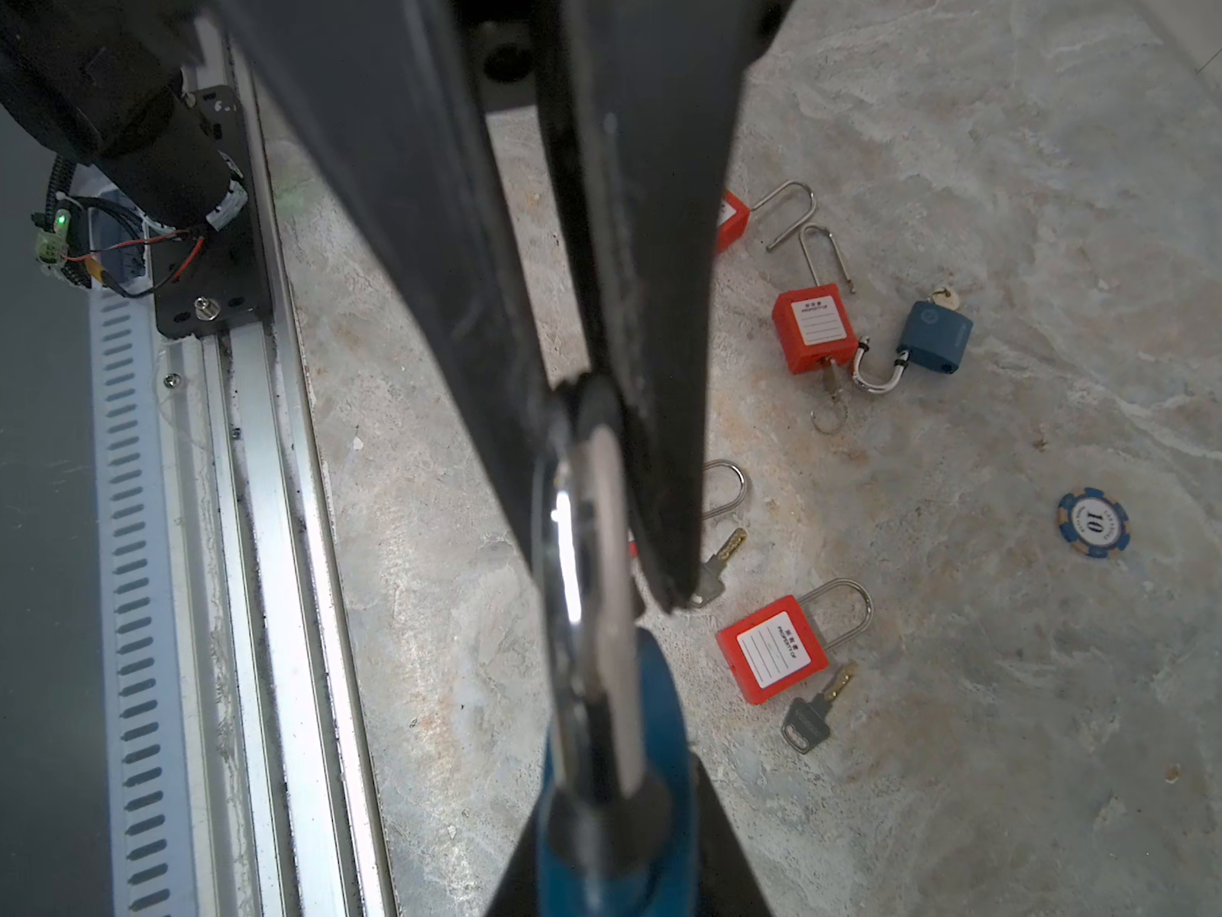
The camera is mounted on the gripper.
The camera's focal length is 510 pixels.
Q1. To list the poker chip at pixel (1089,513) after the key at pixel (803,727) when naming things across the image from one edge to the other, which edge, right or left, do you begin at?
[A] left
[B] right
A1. A

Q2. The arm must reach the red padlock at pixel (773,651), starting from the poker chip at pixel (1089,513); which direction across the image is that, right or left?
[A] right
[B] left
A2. B

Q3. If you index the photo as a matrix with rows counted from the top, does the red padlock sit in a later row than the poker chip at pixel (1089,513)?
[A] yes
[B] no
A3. A

